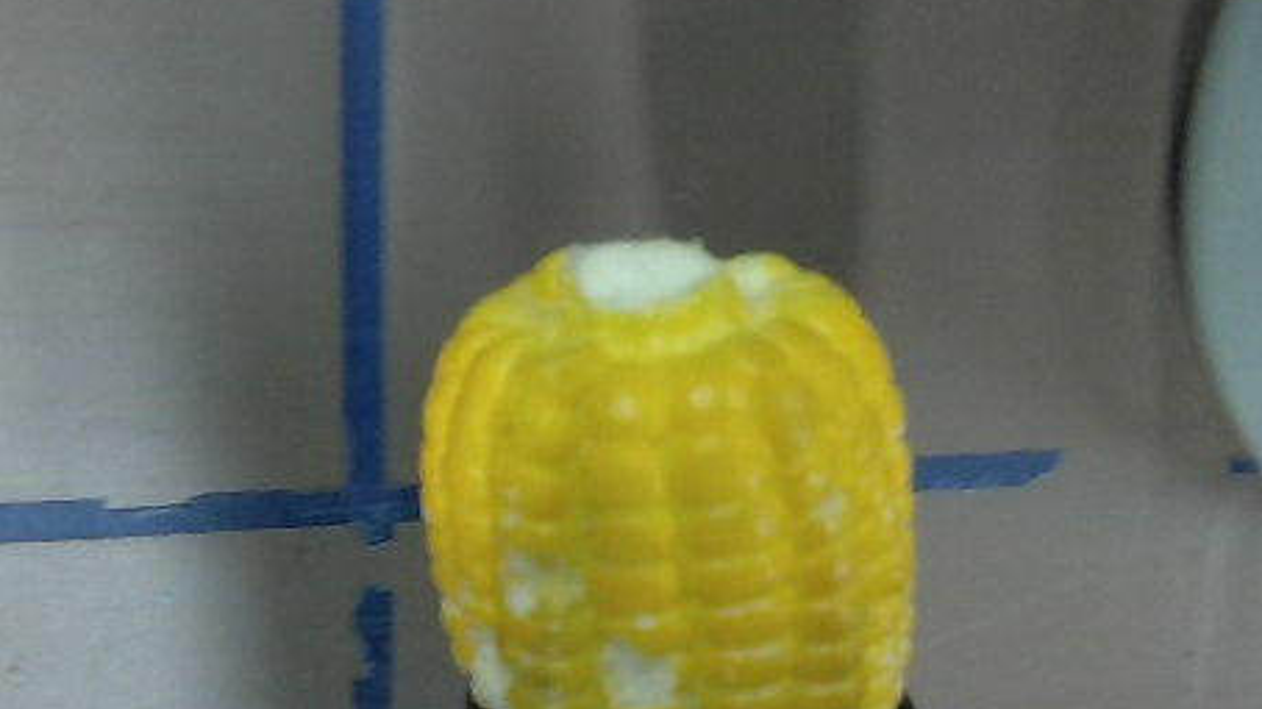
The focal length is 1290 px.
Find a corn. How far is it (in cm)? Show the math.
Pixel: (665, 460)
Opposite edges: (443, 600), (910, 600)
Apparent size = 910 - 443 = 467 px
Actual size ≈ 4.5 cm
Depth = focal length × actual size / apparent size = 1290 × 4.5 / 467 = 12.4 cm
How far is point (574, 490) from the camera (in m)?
0.115
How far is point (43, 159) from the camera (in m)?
0.291
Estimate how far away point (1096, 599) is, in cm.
36.2
